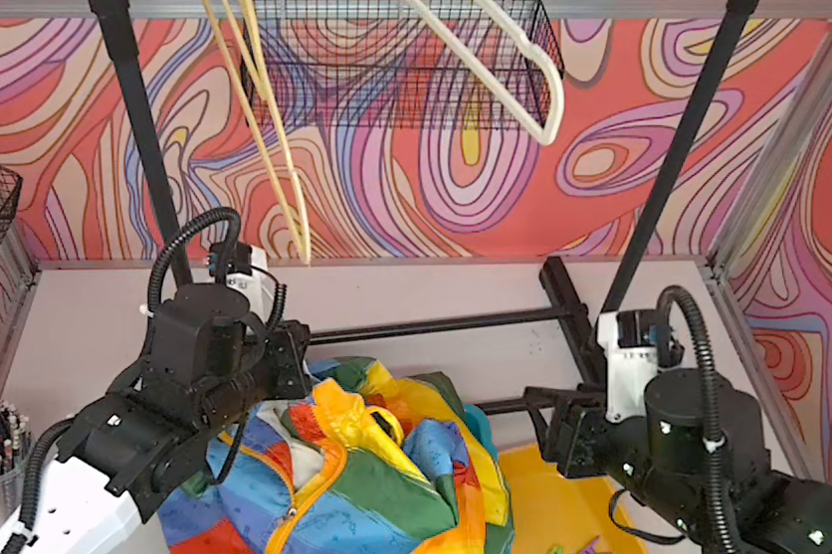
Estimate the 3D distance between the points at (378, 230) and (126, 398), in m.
0.75
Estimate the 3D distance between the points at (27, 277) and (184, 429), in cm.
85.6
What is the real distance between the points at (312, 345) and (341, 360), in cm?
19.8
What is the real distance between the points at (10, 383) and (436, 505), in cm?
74.4
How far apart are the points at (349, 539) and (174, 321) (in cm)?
27.4
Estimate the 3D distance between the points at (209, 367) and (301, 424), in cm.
16.8
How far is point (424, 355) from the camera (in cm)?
110.2
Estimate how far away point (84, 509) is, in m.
0.47
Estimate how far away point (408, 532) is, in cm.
63.9
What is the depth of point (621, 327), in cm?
59.9
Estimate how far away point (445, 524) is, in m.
0.63
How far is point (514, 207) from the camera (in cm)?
119.1
